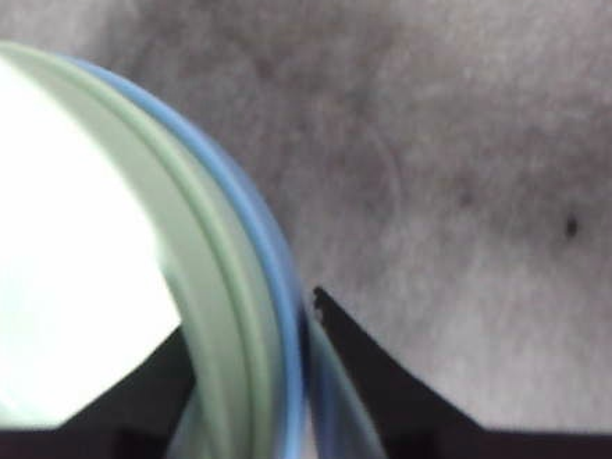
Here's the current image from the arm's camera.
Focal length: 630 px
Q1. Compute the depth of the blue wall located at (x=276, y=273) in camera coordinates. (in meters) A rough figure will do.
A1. 0.12m.

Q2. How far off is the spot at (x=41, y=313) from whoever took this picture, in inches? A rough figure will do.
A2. 6in.

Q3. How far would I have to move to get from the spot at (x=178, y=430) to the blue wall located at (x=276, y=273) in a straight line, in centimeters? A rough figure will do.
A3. 4cm.

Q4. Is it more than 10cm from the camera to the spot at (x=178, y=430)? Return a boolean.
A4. False

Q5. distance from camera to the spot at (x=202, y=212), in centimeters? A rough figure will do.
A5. 10cm.

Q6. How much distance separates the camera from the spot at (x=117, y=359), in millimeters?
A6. 152mm.

